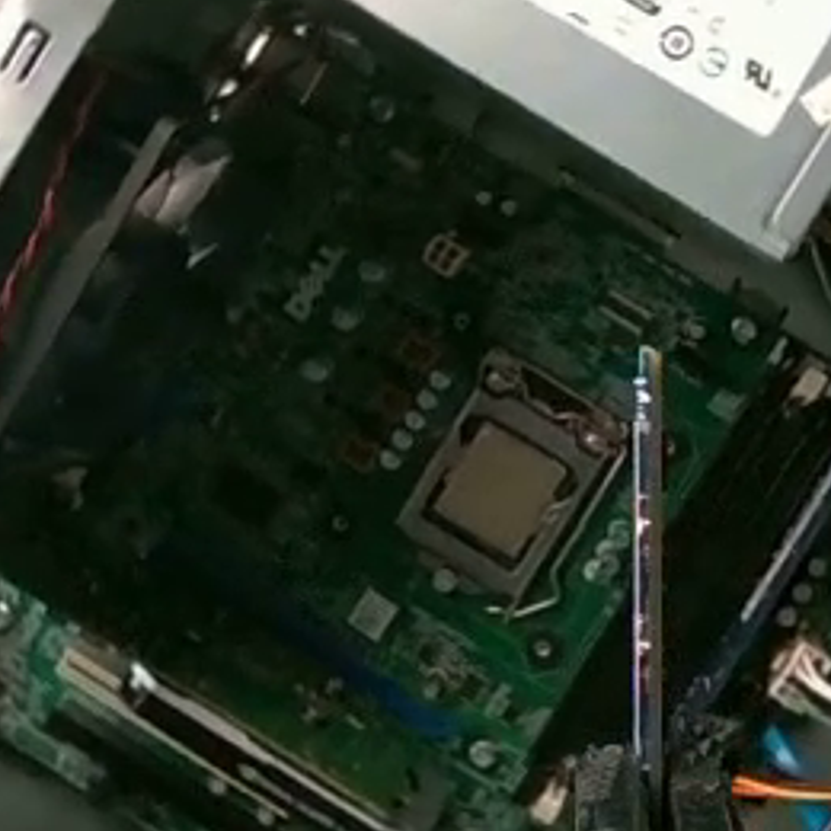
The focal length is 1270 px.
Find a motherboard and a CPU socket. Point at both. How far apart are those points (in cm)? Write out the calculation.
Motherboard: pixel (305, 535), depth ≈ 40.1 cm
CPU socket: pixel (525, 461), depth ≈ 39.1 cm
Difference across the image ≈ 7.4 cm
Depth difference = 40.1 − 39.1 = 1.0 cm
Distance = √(difference across the image² + depth difference²) = √(7.4² + 1.0²) = 7.5 cm
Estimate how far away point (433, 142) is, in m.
0.40
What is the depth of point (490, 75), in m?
0.25
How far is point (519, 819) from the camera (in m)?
0.40
